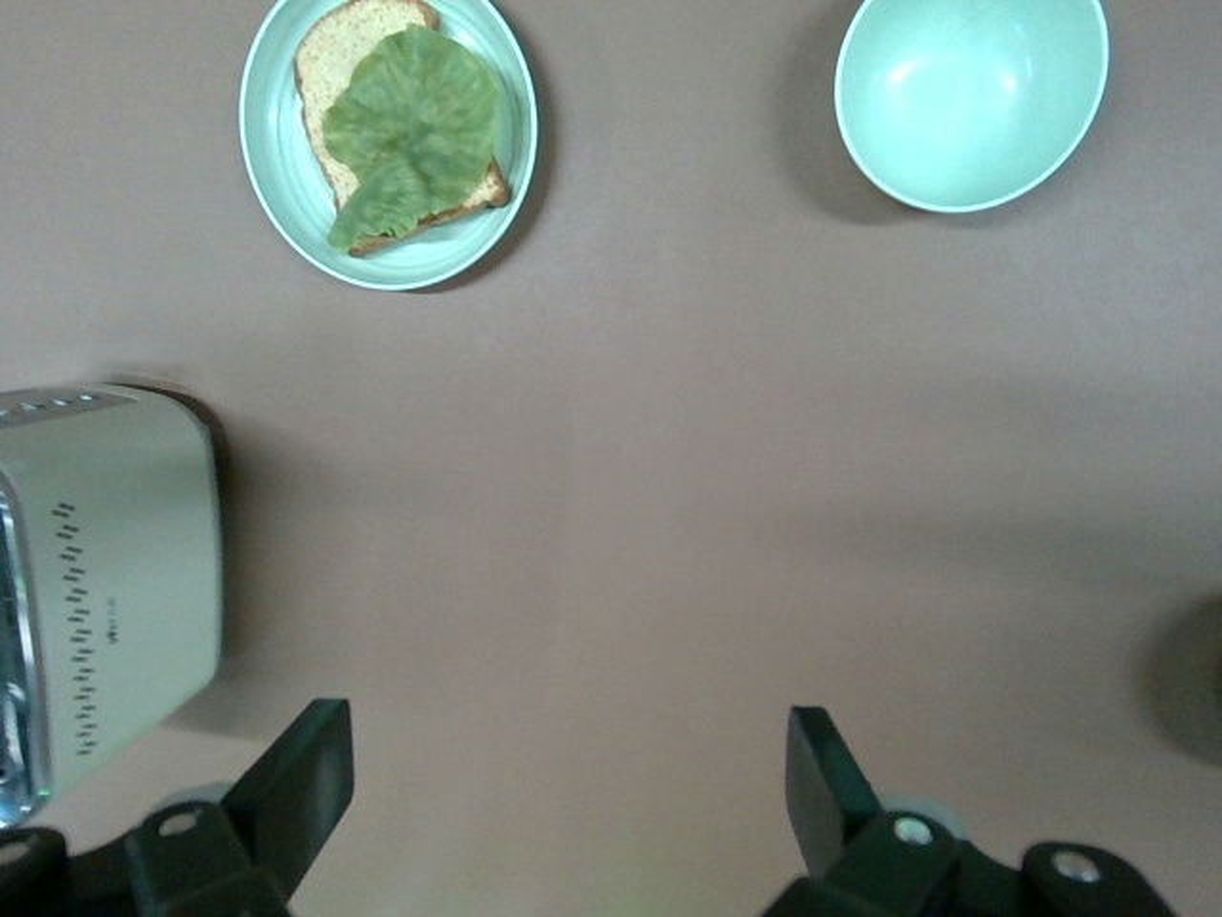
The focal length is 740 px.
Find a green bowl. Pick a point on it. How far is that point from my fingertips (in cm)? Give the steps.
Where the fingertips would meet: at (570, 746), depth ≈ 16.4 cm
Green bowl: at (965, 96), depth ≈ 42.2 cm
Forward = object depth - fingertip depth = 42.2 - 16.4 = 25.8 cm
Right of the fingertips ≈ 21.1 cm
Down from the fingertips ≈ -27.5 cm
Distance = √(forward² + right² + down²) = √(25.8² + 21.1² + (-27.5)²) = 43.2 cm
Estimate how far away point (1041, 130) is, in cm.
40.4
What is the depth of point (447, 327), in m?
0.51
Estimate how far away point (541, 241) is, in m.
0.49
